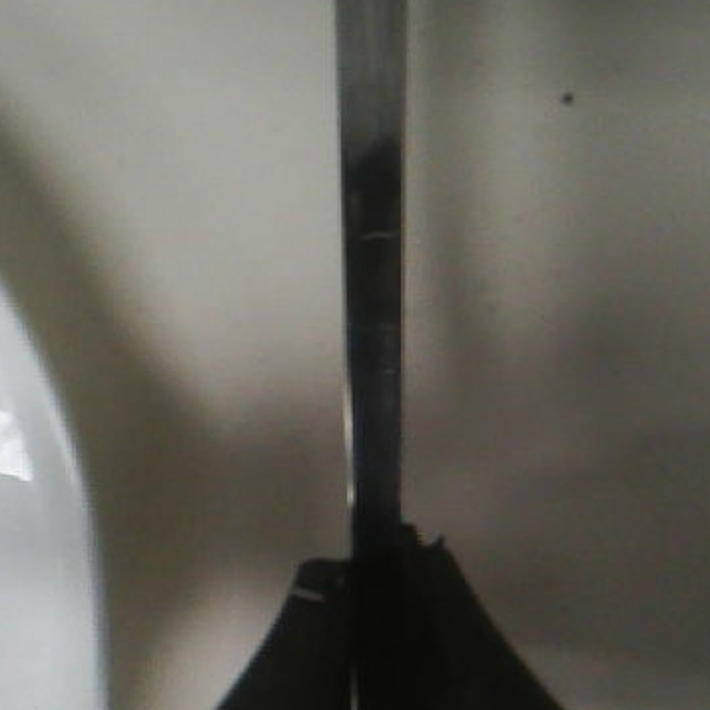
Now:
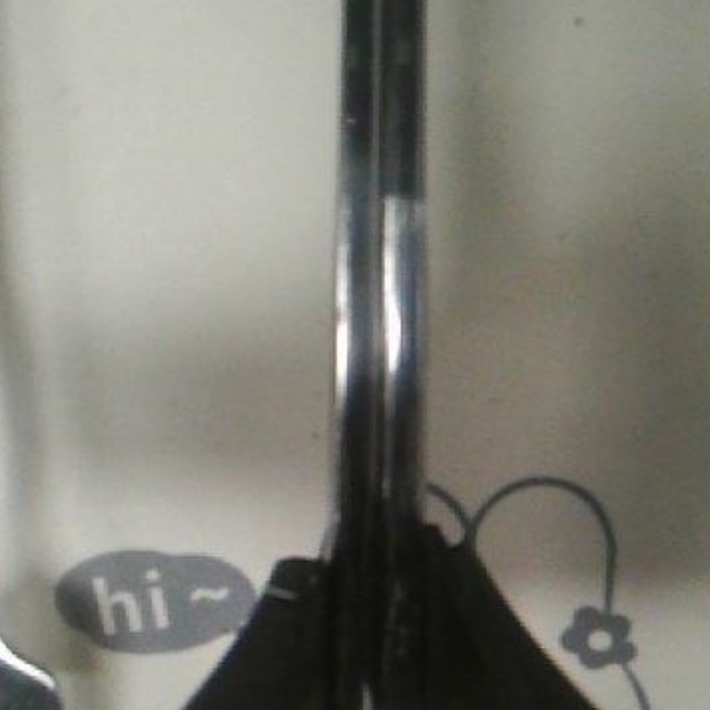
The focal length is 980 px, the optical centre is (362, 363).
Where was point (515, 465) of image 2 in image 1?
out of view
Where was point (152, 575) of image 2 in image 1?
out of view
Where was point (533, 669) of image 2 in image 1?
on the gripper
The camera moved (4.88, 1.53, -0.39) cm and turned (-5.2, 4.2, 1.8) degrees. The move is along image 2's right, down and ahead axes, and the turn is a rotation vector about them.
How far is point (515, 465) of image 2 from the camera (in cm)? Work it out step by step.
Match in image 1: out of view, so can't triangulate
Depth by eye ≈ 15.3 cm
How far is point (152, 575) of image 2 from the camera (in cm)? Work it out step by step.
Match in image 1: out of view, so can't triangulate
Depth by eye ≈ 15.8 cm
